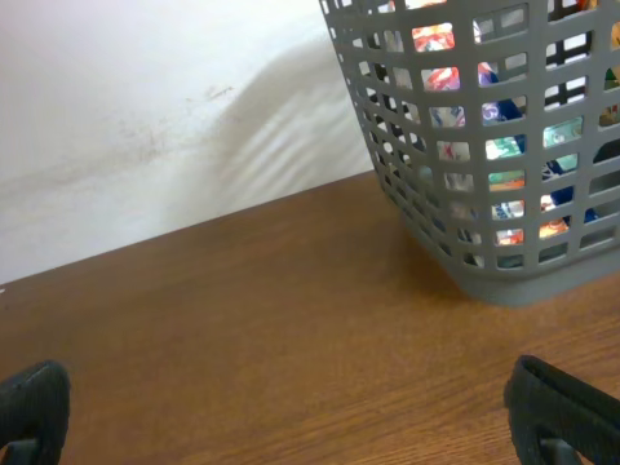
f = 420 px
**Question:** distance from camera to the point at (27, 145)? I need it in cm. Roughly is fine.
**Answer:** 55 cm.

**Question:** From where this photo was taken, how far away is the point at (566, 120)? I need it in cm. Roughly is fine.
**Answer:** It's roughly 24 cm from the lens.

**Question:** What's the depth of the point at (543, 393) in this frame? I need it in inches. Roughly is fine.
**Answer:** I'd say 3 in.

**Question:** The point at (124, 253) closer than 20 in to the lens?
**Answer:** nope

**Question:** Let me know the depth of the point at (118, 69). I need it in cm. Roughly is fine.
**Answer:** The depth is 53 cm.

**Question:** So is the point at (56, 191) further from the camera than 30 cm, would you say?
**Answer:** yep

